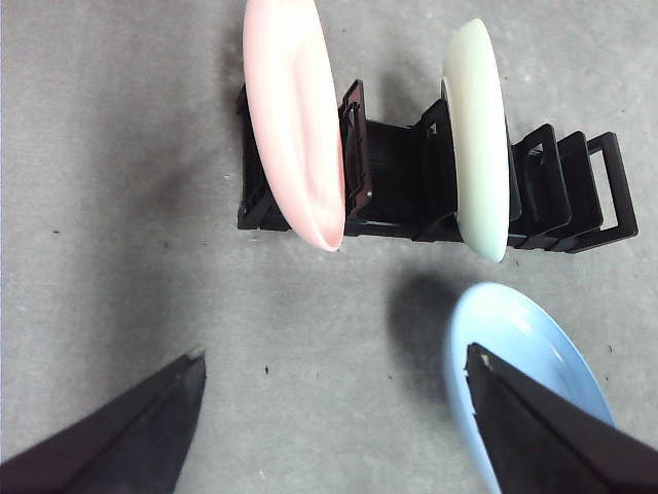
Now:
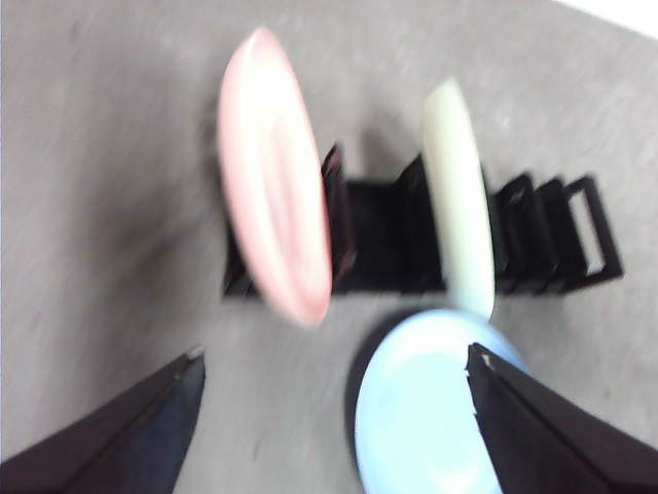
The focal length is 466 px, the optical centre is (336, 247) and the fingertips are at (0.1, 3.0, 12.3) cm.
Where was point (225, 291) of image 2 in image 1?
[242, 218]
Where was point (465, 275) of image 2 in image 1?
[481, 217]
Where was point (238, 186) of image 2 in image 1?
[261, 113]
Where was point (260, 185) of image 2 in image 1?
[283, 114]
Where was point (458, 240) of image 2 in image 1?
[476, 179]
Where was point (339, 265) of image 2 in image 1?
[355, 200]
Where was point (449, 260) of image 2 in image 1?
[466, 203]
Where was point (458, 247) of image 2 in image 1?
[475, 187]
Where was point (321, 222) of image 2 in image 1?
[337, 160]
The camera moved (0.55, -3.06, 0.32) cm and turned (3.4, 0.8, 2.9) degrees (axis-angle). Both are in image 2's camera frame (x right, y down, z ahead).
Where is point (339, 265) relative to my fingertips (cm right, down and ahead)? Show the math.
Match in image 1: (355, 200)
Lens distortion: small
With the camera's turn undone = (355, 200) rotated by (-3.4, -0.8, -2.9) degrees = (347, 227)
Disparity in y = 227 − 265 = -38 px
Pixels from centre = 227 − 247 = -20 px
Depth = (focal length × move down − pixels from centre × move ahead) ÷ disparity = (466 × (-3.06) − (-20) × 0.32) ÷ (-38) = (-1425.96 − (-6.4)) ÷ (-38) = -1419.56 ÷ (-38) = 37.4 cm
Right of the camera = (x − centre x) × depth ÷ focal length = (339 − 336) × 37.4 ÷ 466 = 0.2 cm
Down from the camera = (y − centre y) × depth ÷ focal length = (265 − 247) × 37.4 ÷ 466 = 1.4 cm
Offset = (right, down, depth) − fingertips = (0.2, 1.4, 37.4) − (0.1, 3.0, 12.3) = (0.1, -1.6, 25.1) cm
Would the fingertips close on that exact spot? no
